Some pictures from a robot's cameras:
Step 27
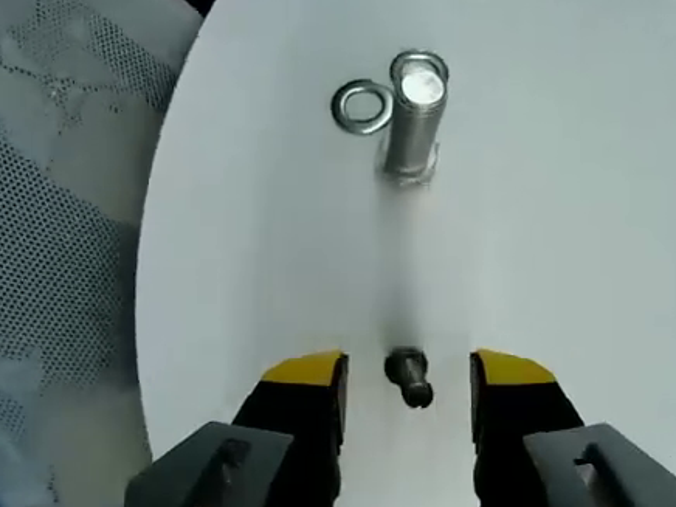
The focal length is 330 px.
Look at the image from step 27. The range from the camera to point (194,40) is 19 centimeters.
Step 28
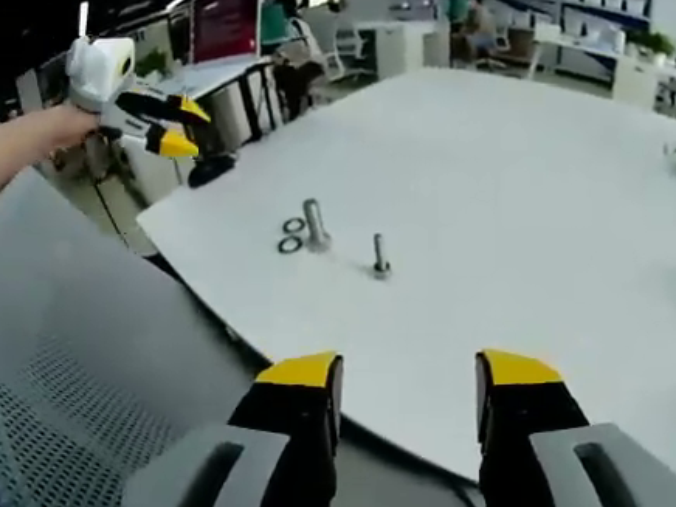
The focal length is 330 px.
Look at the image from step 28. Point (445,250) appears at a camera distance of 38 centimeters.
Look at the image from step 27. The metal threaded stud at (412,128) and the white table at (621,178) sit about 15 centimeters from each other.
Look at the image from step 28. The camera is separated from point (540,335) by 27 centimeters.
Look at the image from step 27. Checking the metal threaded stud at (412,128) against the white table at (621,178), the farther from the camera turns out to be the white table.
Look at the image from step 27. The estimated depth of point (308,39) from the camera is 18 centimeters.
